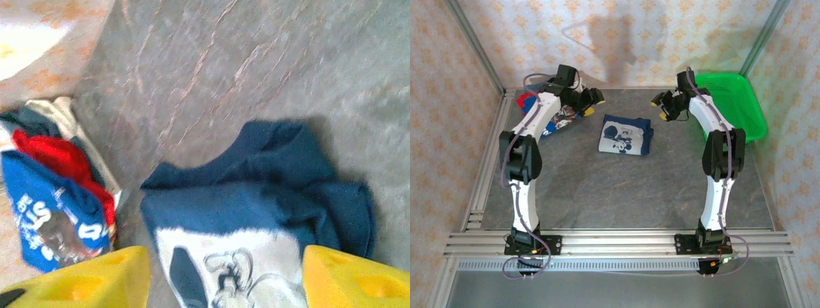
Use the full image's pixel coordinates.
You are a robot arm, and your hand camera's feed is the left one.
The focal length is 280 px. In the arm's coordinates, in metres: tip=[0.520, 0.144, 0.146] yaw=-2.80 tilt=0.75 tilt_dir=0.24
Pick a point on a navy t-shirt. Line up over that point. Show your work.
Navy t-shirt: at (258, 221)
Spot straight below the gripper: (354, 156)
Offset right in the picture ≈ -0.045 m
Offset up in the picture ≈ -0.051 m
Picture right, in the arm's axes = (cos(yaw), sin(yaw)) = (cos(-2.80), sin(-2.80)) = (-0.942, -0.335)
Picture up, in the arm's axes = (-sin(yaw), cos(yaw)) = (0.335, -0.942)
Move = offset right × picture right + offset up × picture up = -0.045 × (-0.942, -0.335) + (-0.051) × (0.335, -0.942) = (0.025, 0.063) m
Goal = tip + move = (0.520, 0.144) + (0.025, 0.063) = (0.545, 0.207) m
Length of the move = √(0.025² + 0.063²) = 0.068 m
Lined up before the move (within 0.02 m)? 0.068 ≥ 0.02, so no
